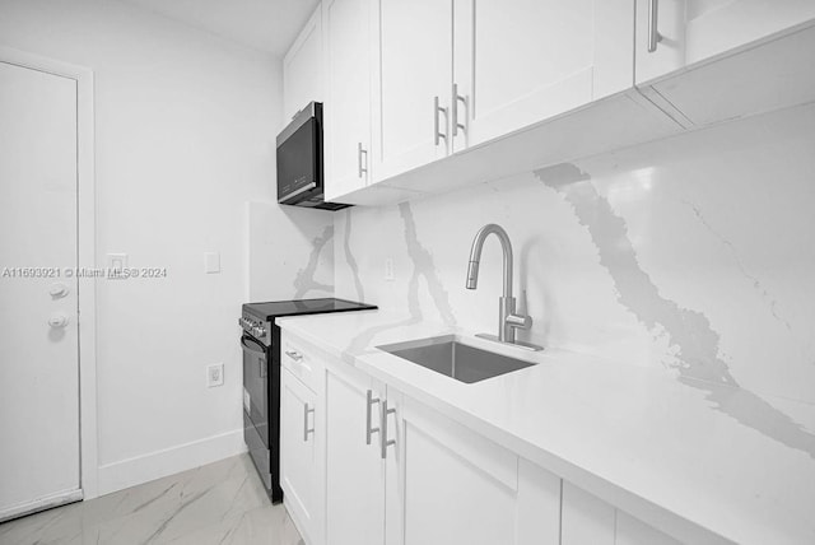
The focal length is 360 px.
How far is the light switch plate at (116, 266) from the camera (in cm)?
190.9
